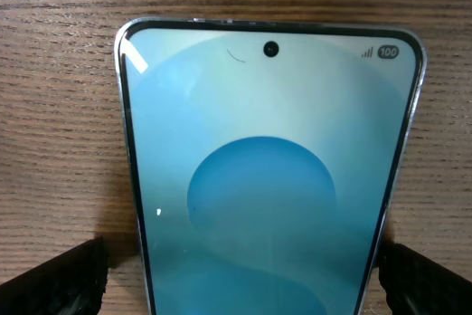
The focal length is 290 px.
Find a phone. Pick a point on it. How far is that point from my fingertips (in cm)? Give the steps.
Where the fingertips would meet: at (246, 257), depth ≈ 9.5 cm
Phone: at (269, 105), depth ≈ 7.5 cm
Forward = object depth - fingertip depth = 7.5 - 9.5 = -2.0 cm
Right of the fingertips ≈ 0.6 cm
Down from the fingertips ≈ -4.6 cm
Distance = sqrt(forward^2 + right^2 + down^2) = sqrt((-2.0)^2 + 0.6^2 + (-4.6)^2) = 5.1 cm
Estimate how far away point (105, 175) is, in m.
0.091
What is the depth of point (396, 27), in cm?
7.5
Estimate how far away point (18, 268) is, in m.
0.104
